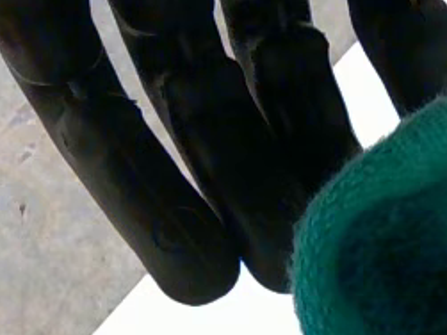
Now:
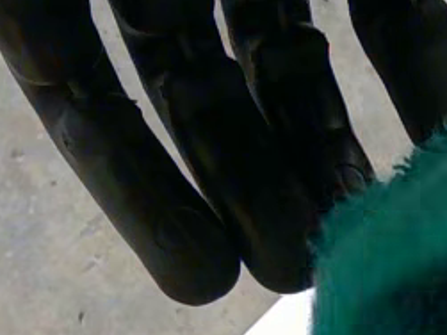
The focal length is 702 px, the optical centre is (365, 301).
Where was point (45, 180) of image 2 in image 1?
out of view
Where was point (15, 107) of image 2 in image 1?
out of view
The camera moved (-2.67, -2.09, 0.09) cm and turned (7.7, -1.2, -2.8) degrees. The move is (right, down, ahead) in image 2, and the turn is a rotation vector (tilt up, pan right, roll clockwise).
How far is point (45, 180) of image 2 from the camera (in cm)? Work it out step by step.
Same point in image 1: out of view, so can't triangulate
Depth: about 48.2 cm
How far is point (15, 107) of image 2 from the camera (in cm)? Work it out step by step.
Same point in image 1: out of view, so can't triangulate
Depth: about 46.6 cm
